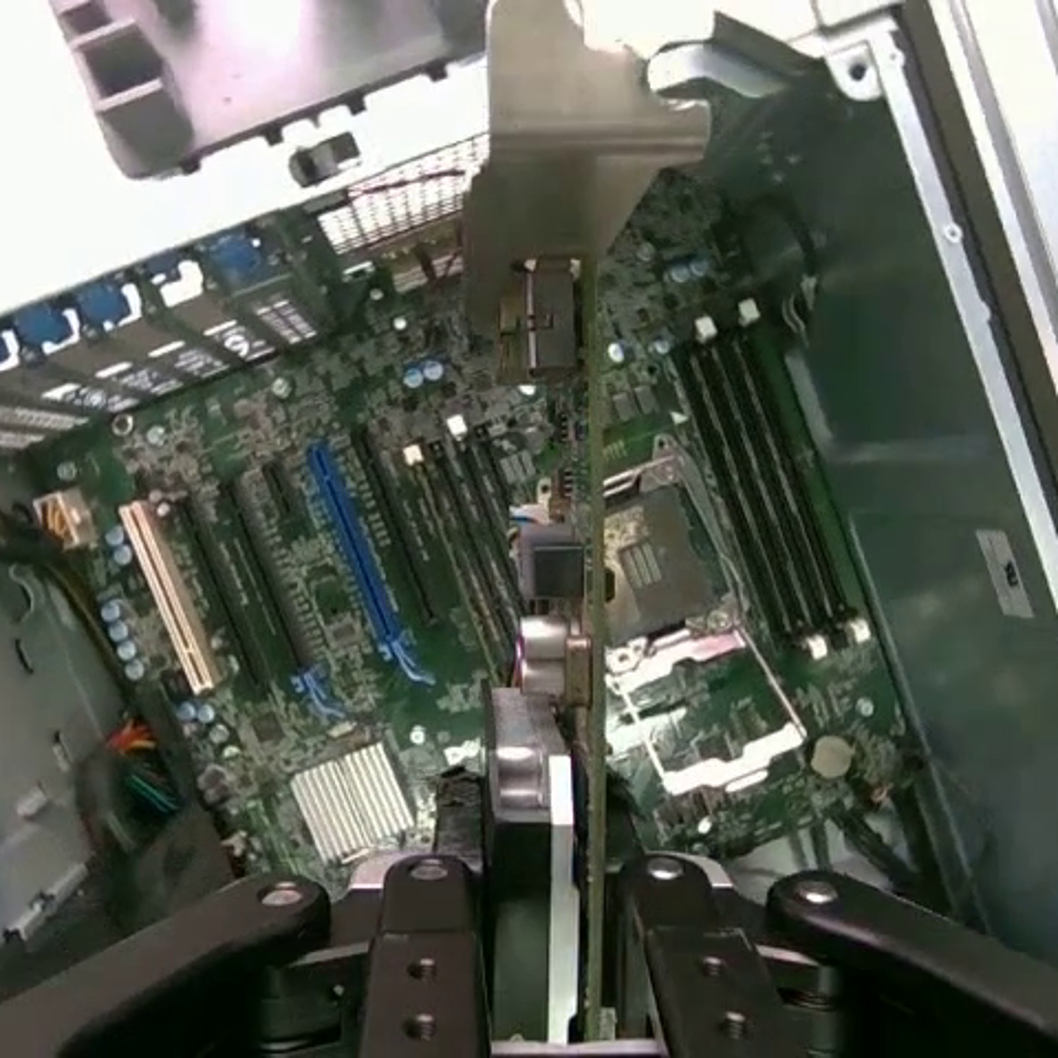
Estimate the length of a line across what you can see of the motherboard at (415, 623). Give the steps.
Physical size ≈ 30.6 cm
Edge pixels: (183, 733), (808, 438)
Size in the image = √((808 − 183)² + (733 − 438)²) = 691 px
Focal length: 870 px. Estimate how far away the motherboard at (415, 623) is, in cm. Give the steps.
Distance = focal length × physical size / size in the image = 870 × 30.6 / 691 = 38.5 cm
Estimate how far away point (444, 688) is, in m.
0.387
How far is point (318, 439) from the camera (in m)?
0.379
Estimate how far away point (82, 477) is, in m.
0.377
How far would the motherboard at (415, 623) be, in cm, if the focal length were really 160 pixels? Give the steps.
Distance = focal length × physical size / size in the image = 160 × 30.6 / 691 = 7.1 cm
